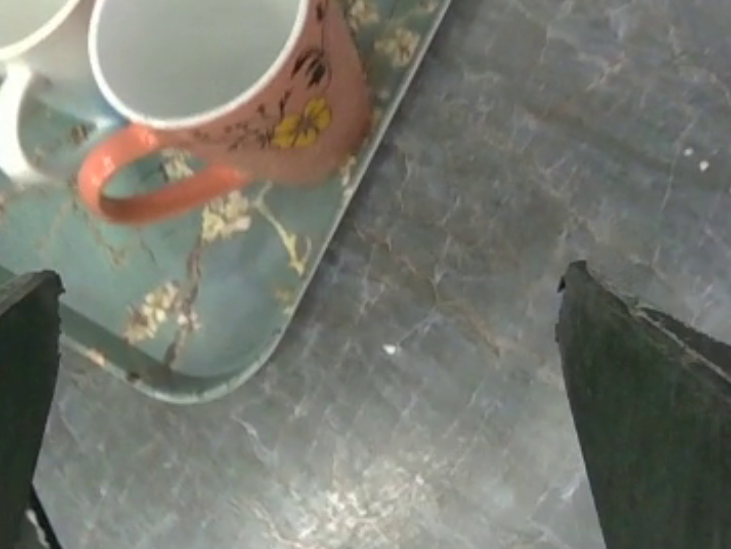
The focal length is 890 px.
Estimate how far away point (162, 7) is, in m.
0.32
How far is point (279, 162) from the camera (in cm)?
31.8
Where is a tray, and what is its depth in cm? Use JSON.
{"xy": [185, 287], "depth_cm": 37.8}
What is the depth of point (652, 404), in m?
0.11
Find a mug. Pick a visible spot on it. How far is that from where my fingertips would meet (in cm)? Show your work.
Where the fingertips would meet: pixel (307, 289), depth ≈ 15.0 cm
Mug: pixel (228, 68), depth ≈ 33.0 cm
Forward = object depth - fingertip depth = 33.0 - 15.0 = 18.0 cm
Right of the fingertips ≈ -3.1 cm
Down from the fingertips ≈ -6.2 cm
Distance = sqrt(forward^2 + right^2 + down^2) = sqrt(18.0^2 + (-3.1)^2 + (-6.2)^2) = 19.3 cm
